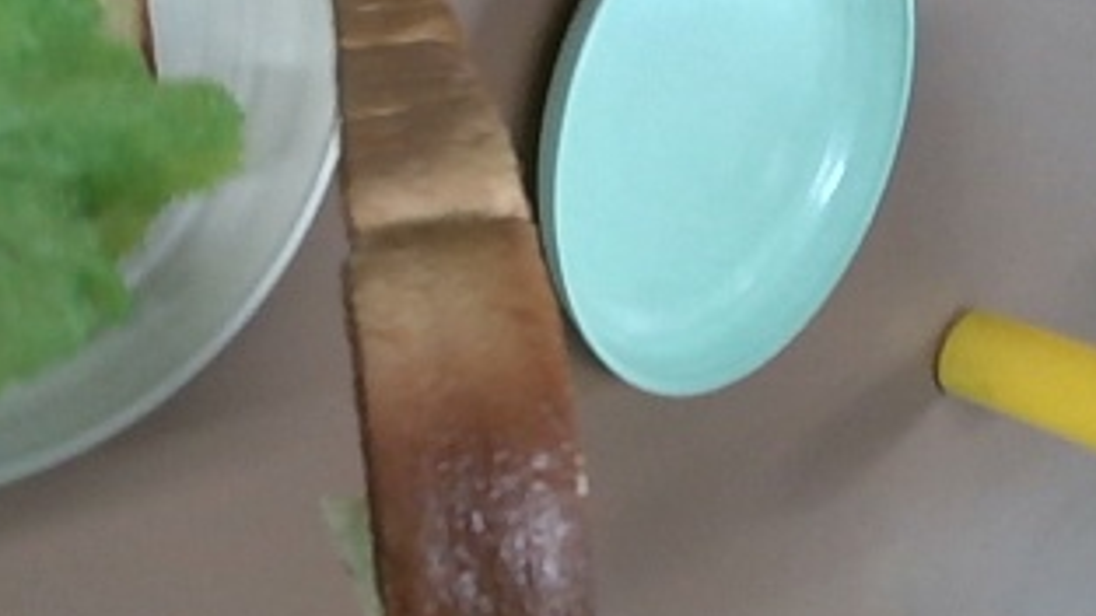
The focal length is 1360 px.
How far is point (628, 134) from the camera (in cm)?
46.8
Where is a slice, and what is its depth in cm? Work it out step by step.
Pixel: (470, 484)
Opposite edges: (363, 441), (575, 418)
Span in pixels = sqrt((575 - 363)^2 + (441 - 418)^2) = 213 px
Physical span ≈ 2.0 cm
Depth = focal length * physical span / span in pixels = 1360 * 2.0 / 213 = 12.8 cm
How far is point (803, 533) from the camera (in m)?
0.68
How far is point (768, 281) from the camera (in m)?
0.55
